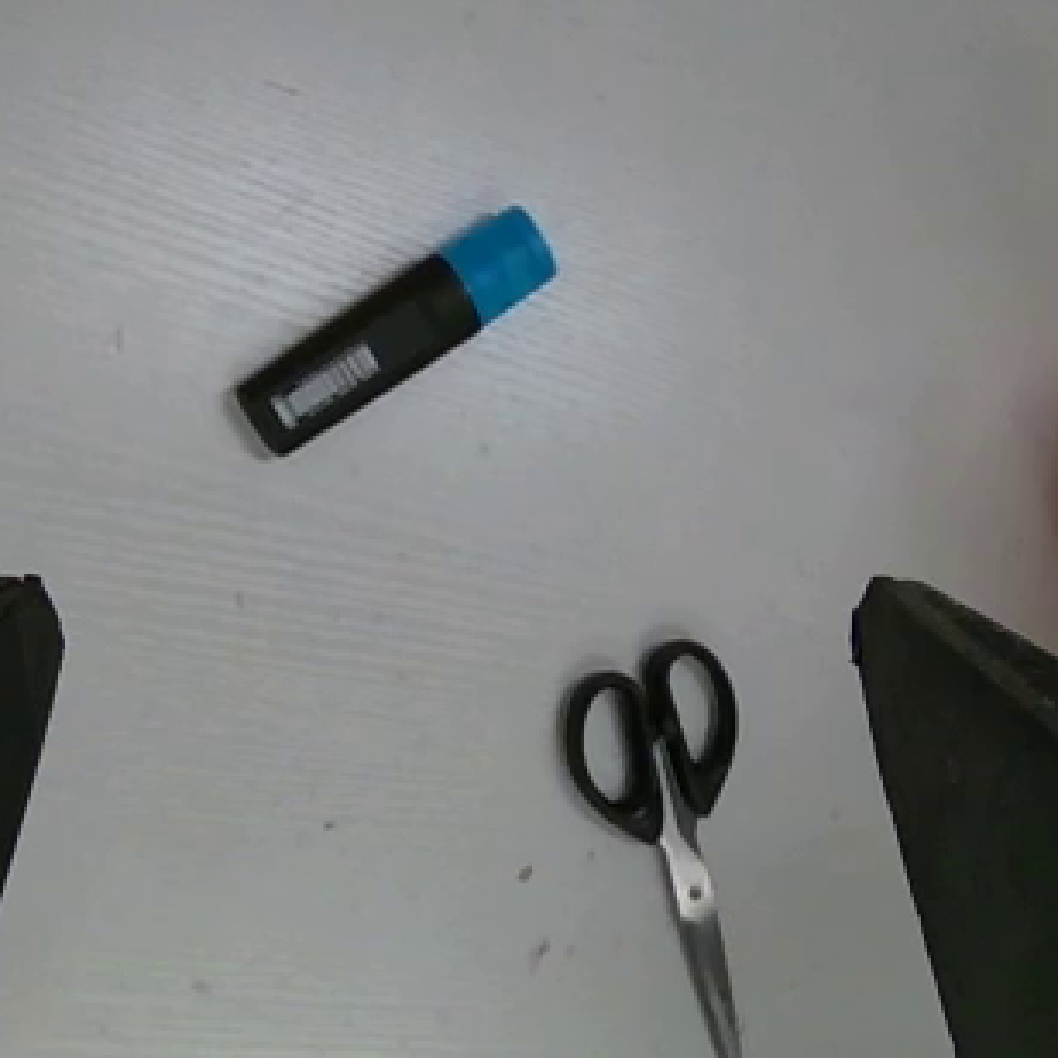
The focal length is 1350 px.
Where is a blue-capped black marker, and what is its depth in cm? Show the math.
Pixel: (389, 334)
Opposite edges: (248, 428), (540, 234)
Size in the image = sqrt((540 - 248)^2 + (428 - 234)^2) = 351 px
True size ≈ 10.7 cm
Depth = focal length * true size / size in the image = 1350 * 10.7 / 351 = 41.2 cm
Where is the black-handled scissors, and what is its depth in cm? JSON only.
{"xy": [668, 788], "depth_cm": 44.9}
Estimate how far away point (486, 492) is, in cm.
42.1
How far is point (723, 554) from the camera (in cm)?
46.4
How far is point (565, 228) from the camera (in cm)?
43.3
